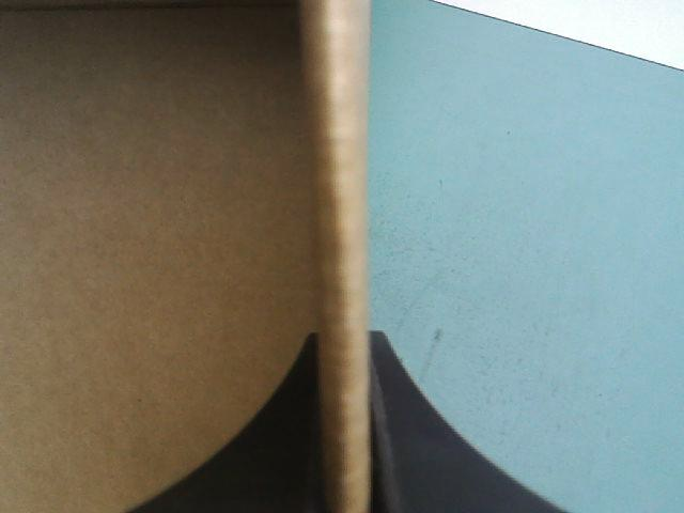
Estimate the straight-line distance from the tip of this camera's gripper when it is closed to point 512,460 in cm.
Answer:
34.1

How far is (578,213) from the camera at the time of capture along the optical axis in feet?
1.60

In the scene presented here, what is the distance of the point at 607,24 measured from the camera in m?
0.57

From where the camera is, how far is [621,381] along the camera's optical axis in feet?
1.40

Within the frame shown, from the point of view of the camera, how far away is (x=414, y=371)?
0.43m

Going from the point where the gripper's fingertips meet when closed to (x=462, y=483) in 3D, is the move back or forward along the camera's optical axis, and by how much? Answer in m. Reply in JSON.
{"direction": "back", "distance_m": 0.057}

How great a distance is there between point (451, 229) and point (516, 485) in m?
0.42

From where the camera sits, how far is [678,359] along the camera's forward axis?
0.43m

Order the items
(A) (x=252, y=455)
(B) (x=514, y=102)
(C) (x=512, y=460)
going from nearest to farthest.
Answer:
(A) (x=252, y=455), (C) (x=512, y=460), (B) (x=514, y=102)

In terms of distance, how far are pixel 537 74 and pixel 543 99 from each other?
0.03m

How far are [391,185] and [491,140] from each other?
0.11 metres

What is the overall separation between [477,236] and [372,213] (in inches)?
3.80

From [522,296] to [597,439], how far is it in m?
0.12

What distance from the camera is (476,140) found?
51.7 cm

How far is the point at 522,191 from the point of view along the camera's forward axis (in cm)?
49.5

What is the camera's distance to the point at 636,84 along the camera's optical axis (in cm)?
54.4

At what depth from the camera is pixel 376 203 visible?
1.602ft

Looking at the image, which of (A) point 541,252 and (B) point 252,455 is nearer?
(B) point 252,455

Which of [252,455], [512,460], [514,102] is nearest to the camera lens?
[252,455]

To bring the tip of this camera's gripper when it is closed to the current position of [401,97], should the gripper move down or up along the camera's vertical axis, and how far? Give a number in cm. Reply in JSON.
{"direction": "up", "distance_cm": 16.8}

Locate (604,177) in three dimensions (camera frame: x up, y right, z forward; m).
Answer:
(0.051, 0.248, 0.501)

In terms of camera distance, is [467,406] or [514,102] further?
[514,102]

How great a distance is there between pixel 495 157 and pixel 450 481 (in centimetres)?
47.4

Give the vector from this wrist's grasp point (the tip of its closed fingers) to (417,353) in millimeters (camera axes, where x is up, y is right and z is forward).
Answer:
(-68, 62, 313)

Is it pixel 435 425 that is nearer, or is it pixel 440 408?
pixel 435 425

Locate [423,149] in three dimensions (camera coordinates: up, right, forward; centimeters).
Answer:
(8.0, 8.1, 51.2)

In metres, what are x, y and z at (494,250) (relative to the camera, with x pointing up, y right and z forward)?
(-0.017, 0.137, 0.471)
